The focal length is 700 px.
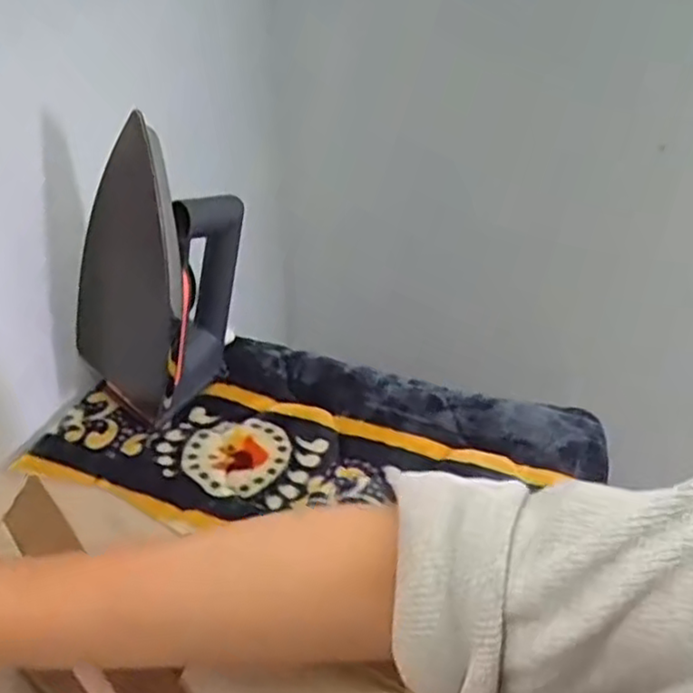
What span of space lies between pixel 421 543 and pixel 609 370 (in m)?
0.305

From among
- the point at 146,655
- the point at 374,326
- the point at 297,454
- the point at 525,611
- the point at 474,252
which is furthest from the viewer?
the point at 374,326

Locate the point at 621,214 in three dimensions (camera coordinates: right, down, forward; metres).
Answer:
(0.136, -0.065, 0.346)

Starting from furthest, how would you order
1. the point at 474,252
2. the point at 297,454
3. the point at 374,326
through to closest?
the point at 374,326, the point at 297,454, the point at 474,252

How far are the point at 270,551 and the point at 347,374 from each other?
301mm

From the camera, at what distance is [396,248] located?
1.638ft

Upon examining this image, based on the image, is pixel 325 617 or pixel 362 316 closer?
pixel 325 617

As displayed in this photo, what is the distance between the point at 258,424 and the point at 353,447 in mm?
77

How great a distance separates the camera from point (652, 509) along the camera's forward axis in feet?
0.758

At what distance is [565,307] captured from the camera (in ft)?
1.528

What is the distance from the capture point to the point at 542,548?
25.0cm

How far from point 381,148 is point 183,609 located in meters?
0.283

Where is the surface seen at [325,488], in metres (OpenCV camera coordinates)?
(-0.015, 0.100, 0.493)

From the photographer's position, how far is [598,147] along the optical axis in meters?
0.278

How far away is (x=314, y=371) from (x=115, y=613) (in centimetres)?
32.4

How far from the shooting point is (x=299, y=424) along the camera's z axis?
1.789ft

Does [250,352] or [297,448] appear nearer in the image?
[297,448]

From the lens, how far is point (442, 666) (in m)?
0.264

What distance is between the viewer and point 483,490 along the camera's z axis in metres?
0.297

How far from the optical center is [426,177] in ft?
1.333

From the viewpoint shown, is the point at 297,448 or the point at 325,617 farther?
the point at 297,448

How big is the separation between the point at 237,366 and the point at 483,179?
0.981ft

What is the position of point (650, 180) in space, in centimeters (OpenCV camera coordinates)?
(13.1, -7.2, 30.3)
